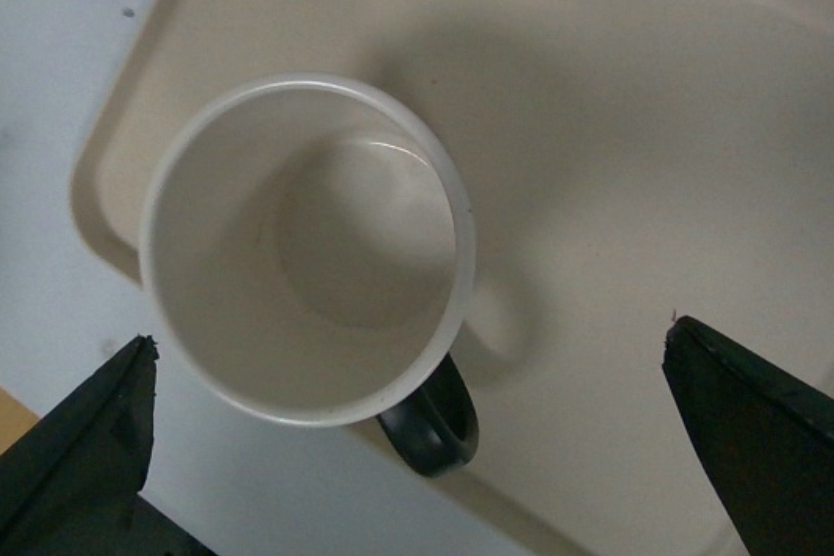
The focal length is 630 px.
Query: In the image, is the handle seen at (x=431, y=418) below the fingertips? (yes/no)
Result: Yes.
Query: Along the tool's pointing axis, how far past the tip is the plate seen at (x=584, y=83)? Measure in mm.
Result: 146 millimetres.
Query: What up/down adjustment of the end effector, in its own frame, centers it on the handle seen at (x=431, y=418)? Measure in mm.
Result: Down: 78 millimetres.
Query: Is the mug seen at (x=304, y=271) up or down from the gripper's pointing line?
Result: Down.
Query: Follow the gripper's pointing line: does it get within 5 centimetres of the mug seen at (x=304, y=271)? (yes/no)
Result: No.
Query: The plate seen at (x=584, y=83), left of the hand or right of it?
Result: Right.
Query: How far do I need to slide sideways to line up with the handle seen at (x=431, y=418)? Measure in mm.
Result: Right: 21 millimetres.
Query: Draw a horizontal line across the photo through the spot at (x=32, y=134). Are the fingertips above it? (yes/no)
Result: No.
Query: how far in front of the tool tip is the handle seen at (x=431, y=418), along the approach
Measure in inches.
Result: 2.0 inches.
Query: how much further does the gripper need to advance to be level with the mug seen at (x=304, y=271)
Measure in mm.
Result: 130 millimetres.
